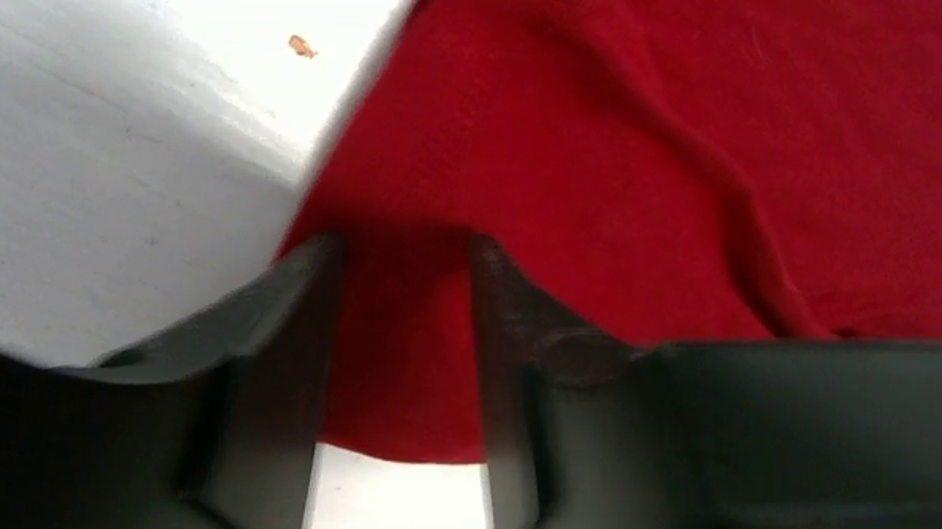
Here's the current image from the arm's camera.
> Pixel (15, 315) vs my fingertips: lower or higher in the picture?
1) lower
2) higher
1
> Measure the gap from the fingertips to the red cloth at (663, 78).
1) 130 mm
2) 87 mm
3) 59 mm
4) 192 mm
2
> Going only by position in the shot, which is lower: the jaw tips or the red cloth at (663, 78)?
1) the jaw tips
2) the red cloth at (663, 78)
1
